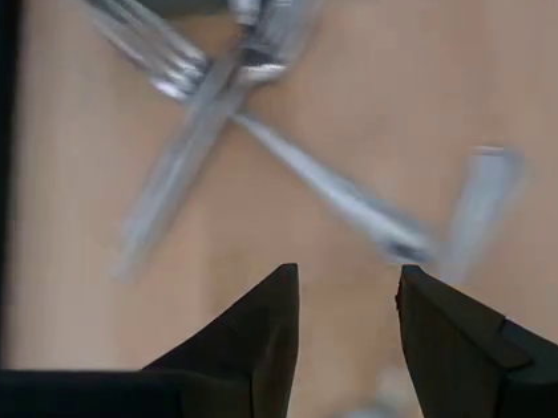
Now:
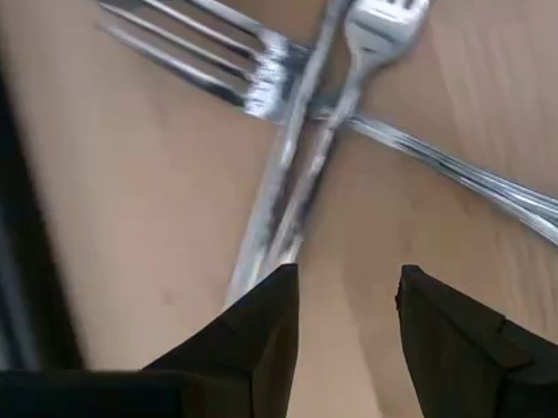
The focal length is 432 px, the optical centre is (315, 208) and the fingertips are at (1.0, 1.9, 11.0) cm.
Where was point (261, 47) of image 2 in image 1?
[188, 56]
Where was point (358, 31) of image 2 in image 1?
[252, 57]
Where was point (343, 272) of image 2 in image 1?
[206, 218]
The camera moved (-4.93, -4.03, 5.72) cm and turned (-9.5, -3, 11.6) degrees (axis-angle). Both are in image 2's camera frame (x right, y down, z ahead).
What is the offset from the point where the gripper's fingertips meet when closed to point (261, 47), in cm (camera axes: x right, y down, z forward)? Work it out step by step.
Same point in image 1: (188, 56)
Lens distortion: small
Without the rotation = (188, 56) rotated by (9.5, 3, -11.6) degrees = (167, 3)
Disparity in x = 167 − 261 = -94 px
Pixels from centre = 167 − 315 = -148 px
Depth = (focal length × move right − pixels from centre × move ahead) ÷ disparity = (432 × (-4.93) − (-148) × 5.72) ÷ (-94) = (-2129.76 − (-846.56)) ÷ (-94) = -1283.2 ÷ (-94) = 13.7 cm
Right of the camera = (x − centre x) × depth ÷ focal length = (261 − 315) × 13.7 ÷ 432 = -1.7 cm
Down from the camera = (y − centre y) × depth ÷ focal length = (47 − 208) × 13.7 ÷ 432 = -5.1 cm
From the fingertips = (right, down, depth) − fingertips = (-1.7, -5.1, 13.7) − (1.0, 1.9, 11.0) = (-2.7, -7.0, 2.7) cm
If I closed now, would that point be between the fingertips? no
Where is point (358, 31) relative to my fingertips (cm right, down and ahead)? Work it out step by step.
Same point in image 1: (252, 57)
Lens distortion: small
Without the rotation = (252, 57) rotated by (9.5, 3, -11.6) degrees = (233, -12)
Disparity in x = 233 − 358 = -125 px
Pixels from centre = 233 − 315 = -82 px
Depth = (focal length × move right − pixels from centre × move ahead) ÷ disparity = (432 × (-4.93) − (-82) × 5.72) ÷ (-125) = (-2129.76 − (-469.04)) ÷ (-125) = -1660.72 ÷ (-125) = 13.3 cm
Right of the camera = (x − centre x) × depth ÷ focal length = (358 − 315) × 13.3 ÷ 432 = 1.3 cm
Down from the camera = (y − centre y) × depth ÷ focal length = (31 − 208) × 13.3 ÷ 432 = -5.4 cm
From the fingertips = (right, down, depth) − fingertips = (1.3, -5.4, 13.3) − (1.0, 1.9, 11.0) = (0.3, -7.3, 2.3) cm
If I closed now, would that point be between the fingertips? no
